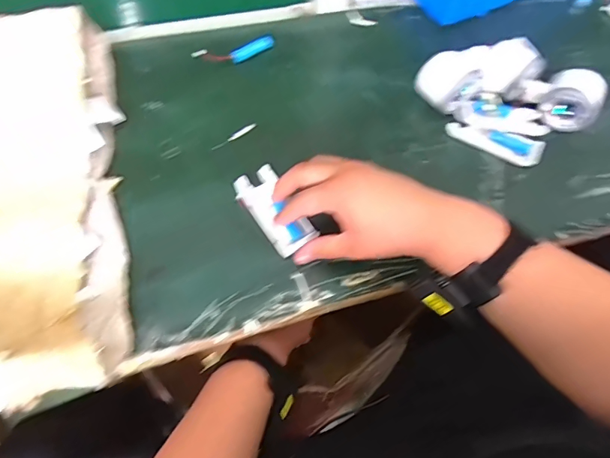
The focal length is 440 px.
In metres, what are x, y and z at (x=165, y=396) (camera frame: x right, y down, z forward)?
(-0.313, 0.374, 0.985)

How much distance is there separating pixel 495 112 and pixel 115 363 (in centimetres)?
48.4

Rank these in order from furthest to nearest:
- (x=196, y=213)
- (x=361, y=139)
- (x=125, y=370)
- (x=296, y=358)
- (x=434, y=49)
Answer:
(x=296, y=358), (x=434, y=49), (x=361, y=139), (x=196, y=213), (x=125, y=370)

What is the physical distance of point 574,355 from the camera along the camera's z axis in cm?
36.6

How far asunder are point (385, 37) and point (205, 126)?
11.30 inches

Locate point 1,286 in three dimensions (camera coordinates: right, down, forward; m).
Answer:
(-0.260, 0.049, 0.378)

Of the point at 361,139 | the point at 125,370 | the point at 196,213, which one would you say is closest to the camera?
the point at 125,370

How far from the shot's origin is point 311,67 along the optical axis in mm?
580

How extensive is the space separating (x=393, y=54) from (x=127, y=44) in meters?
0.35

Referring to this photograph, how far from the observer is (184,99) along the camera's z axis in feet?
1.75

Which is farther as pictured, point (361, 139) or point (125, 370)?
point (361, 139)

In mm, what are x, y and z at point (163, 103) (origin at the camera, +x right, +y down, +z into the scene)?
(-171, -152, 531)

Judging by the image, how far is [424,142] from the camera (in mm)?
535

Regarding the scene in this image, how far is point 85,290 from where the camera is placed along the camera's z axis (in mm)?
403

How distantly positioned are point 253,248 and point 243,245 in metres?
0.01

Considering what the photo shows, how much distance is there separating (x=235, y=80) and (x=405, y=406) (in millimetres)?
451

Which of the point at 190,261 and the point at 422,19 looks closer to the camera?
the point at 190,261

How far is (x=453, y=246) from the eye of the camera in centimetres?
37.0

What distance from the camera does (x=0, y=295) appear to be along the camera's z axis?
371mm

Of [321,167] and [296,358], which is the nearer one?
[321,167]

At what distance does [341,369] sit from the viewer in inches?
42.59

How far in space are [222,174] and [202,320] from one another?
17.1 centimetres

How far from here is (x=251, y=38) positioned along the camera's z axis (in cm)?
57.5
